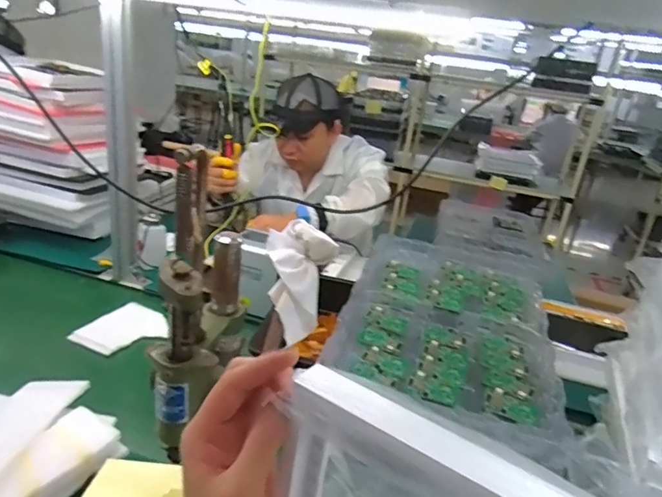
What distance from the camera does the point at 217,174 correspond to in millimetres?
1040

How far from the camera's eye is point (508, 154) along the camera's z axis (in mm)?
2356

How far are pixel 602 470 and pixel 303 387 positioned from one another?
1.321ft

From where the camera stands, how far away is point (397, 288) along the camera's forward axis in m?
0.797

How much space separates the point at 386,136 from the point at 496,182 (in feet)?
1.917

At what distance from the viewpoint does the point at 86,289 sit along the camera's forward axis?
0.975 meters

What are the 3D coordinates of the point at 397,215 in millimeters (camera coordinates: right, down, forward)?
(356, -174, 2599)

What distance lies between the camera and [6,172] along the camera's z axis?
3.308 ft

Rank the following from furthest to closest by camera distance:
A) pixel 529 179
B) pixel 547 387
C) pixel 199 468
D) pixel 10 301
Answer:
pixel 529 179, pixel 10 301, pixel 547 387, pixel 199 468

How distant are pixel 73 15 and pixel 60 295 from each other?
5.539ft

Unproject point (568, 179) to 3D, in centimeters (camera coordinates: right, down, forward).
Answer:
(107.6, -31.3, 222.6)

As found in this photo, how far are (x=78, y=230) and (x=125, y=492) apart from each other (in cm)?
68.9

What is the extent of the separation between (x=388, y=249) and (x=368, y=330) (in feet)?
0.837

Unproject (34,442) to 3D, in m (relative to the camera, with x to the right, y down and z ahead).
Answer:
(-0.325, 0.212, 0.535)

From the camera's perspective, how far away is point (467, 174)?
243.2 centimetres

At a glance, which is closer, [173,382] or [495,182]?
[173,382]

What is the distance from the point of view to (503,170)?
2.330m

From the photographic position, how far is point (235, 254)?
1.634ft

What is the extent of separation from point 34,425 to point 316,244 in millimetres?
393

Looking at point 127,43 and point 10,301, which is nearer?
point 127,43

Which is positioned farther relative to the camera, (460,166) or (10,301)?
(460,166)

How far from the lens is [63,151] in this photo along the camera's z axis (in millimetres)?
1000

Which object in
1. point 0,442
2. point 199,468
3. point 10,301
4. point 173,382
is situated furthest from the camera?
point 10,301
